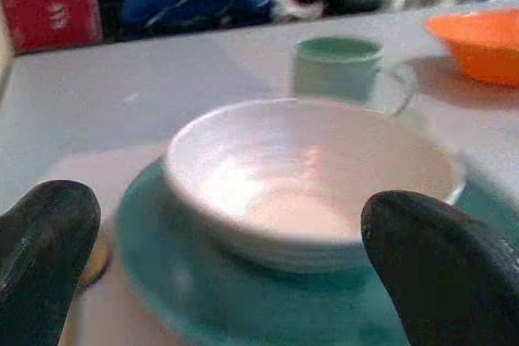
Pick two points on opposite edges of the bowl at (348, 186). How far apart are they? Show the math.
Physical span ≈ 14.4 cm
Edge pixels: (169, 186), (463, 186)
Span in the image = 463 - 169 = 294 px
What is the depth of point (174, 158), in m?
0.255
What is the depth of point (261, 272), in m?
0.245
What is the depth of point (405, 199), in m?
0.089
